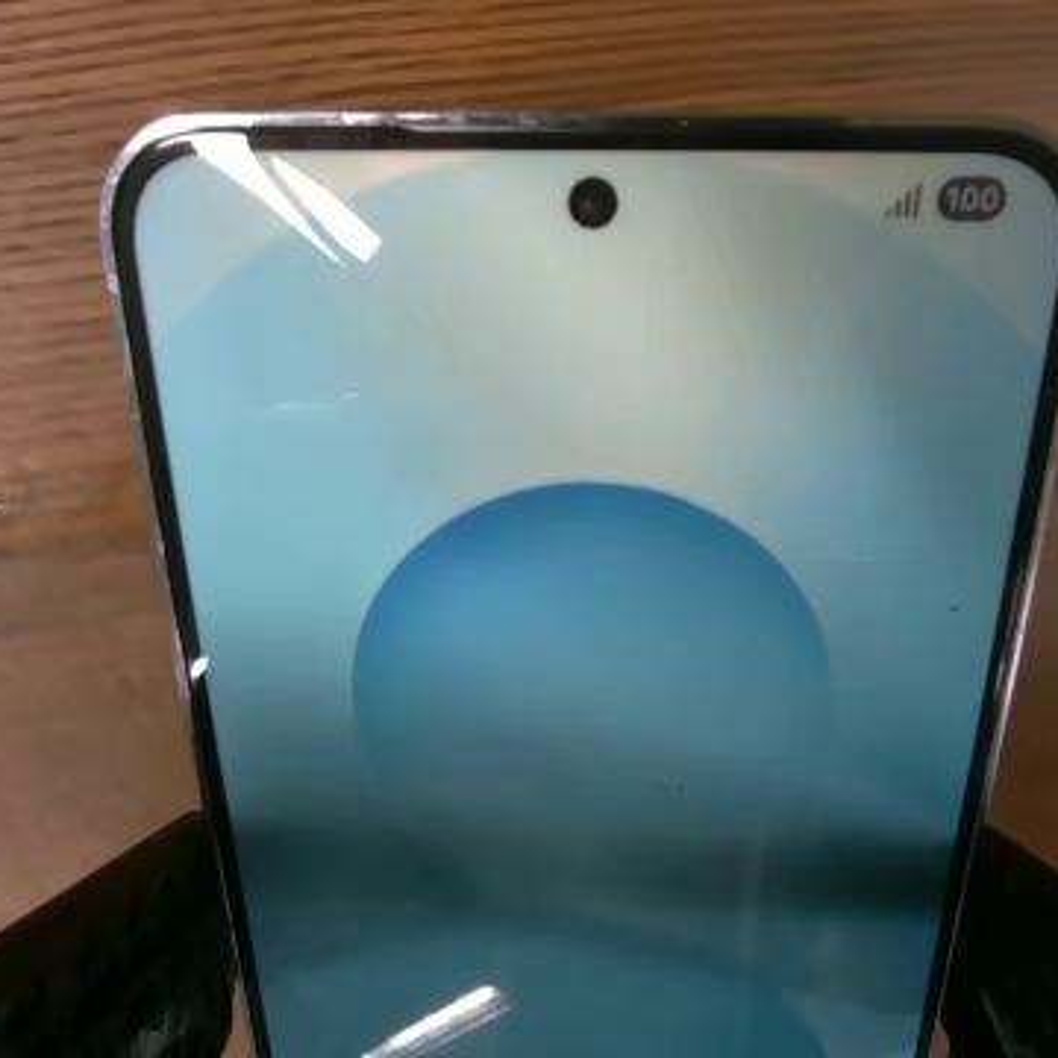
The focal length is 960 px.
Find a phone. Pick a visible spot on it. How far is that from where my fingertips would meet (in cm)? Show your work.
Where the fingertips would meet: pixel (585, 868), depth ≈ 9.5 cm
Phone: pixel (603, 380), depth ≈ 7.1 cm
Forward = object depth − fingertip depth = 7.1 − 9.5 = -2.4 cm
Right of the fingertips ≈ 0.2 cm
Down from the fingertips ≈ -4.5 cm
Straight-line distance = √(forward² + right² + down²) = √((-2.4)² + 0.2² + (-4.5)²) = 5.1 cm
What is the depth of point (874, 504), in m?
0.07
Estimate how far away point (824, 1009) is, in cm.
9.2
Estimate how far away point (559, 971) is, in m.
0.09
